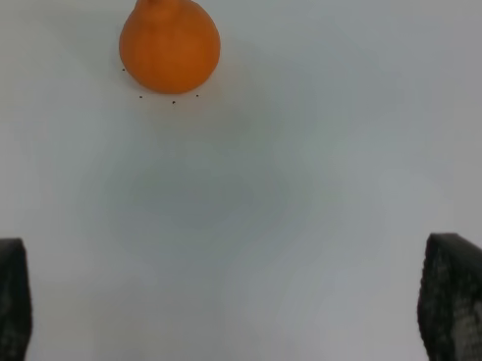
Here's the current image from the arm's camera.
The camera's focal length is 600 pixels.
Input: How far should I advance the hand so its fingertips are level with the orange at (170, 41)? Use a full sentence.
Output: The fingertips would draw even with the orange at (170, 41) after a forward move of 340 millimetres.
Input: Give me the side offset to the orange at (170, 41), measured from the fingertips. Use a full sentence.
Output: The off-center distance of the orange at (170, 41) from the gripper centerline is 18 millimetres to the left.
